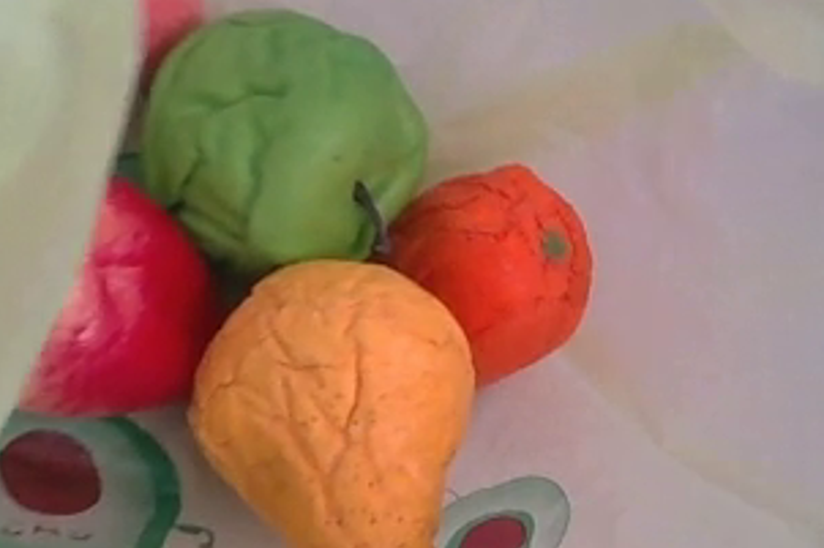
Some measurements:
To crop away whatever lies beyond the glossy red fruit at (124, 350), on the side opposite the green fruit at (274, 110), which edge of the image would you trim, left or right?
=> left
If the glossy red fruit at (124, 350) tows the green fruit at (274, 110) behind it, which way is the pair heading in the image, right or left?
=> left
